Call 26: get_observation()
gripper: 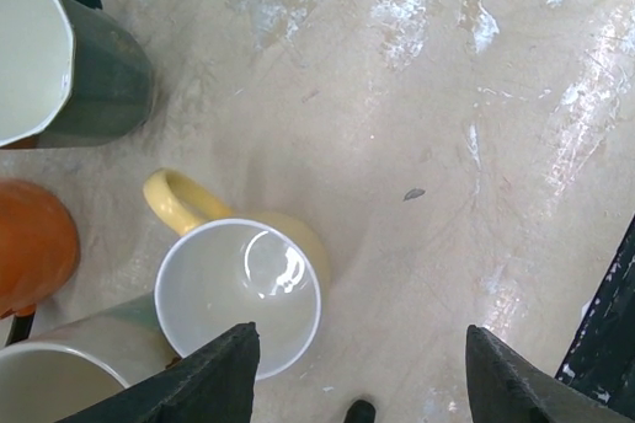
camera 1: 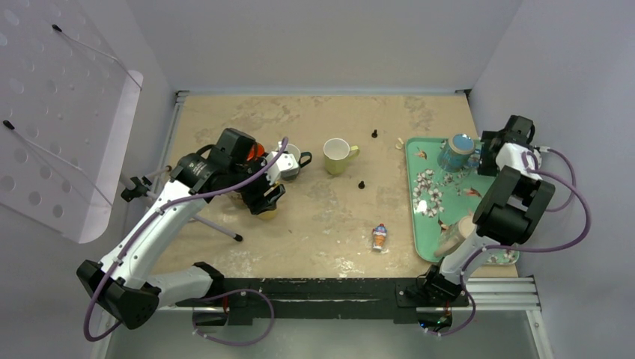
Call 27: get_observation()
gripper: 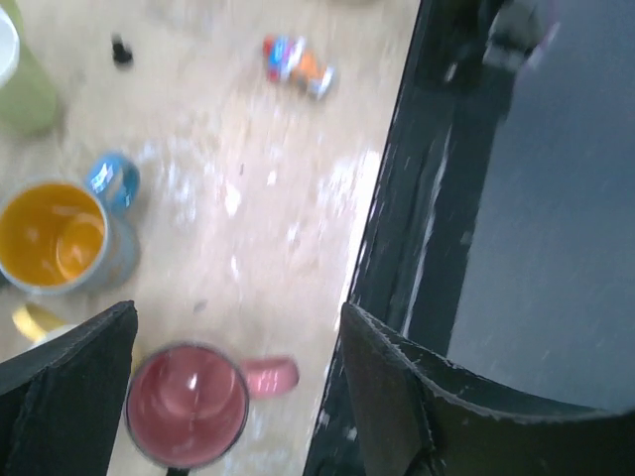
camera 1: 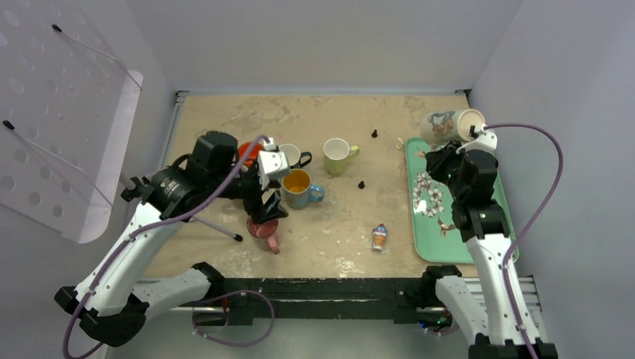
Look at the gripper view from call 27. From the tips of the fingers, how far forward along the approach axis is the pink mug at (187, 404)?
Estimated 72 millimeters.
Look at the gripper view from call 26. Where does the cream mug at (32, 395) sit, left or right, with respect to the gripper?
Left, as far as I can tell.
